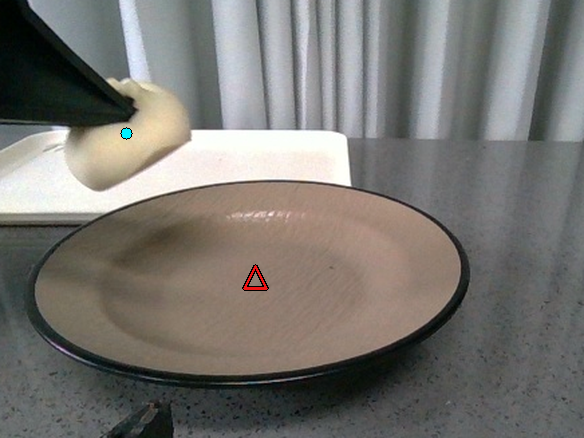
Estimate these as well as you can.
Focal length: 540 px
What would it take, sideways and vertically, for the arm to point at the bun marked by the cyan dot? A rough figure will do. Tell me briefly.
The move is 11 cm left and 1 cm up.

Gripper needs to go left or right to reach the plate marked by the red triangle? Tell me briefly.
Pretty sure it's left.

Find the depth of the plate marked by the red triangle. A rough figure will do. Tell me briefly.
The plate marked by the red triangle sits about 32 cm away.

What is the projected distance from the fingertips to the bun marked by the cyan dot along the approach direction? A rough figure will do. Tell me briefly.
18 cm from the fingertips.

